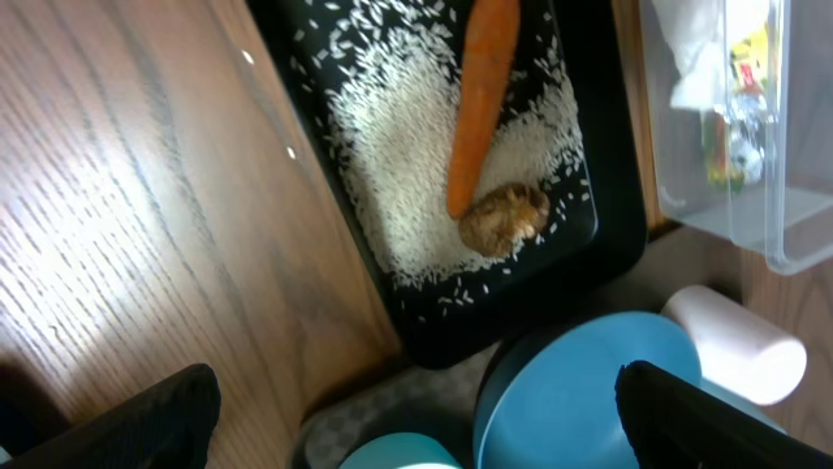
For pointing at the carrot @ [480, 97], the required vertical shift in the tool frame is up.
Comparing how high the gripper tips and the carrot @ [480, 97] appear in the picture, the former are lower.
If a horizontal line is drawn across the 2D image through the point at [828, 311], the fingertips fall below it.
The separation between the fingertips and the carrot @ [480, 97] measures 7.5 inches.
